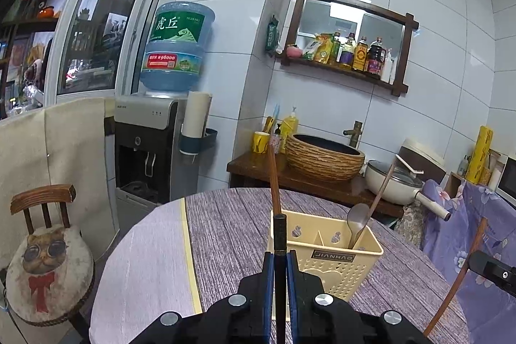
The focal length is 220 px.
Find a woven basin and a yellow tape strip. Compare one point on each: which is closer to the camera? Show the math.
Woven basin: at (324, 159), depth ≈ 86.7 cm
Yellow tape strip: at (198, 307), depth ≈ 28.6 cm
Depths: 28.6 < 86.7
Closer to the camera: yellow tape strip
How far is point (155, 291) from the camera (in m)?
0.287
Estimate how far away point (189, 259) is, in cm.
37.0
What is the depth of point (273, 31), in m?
0.806
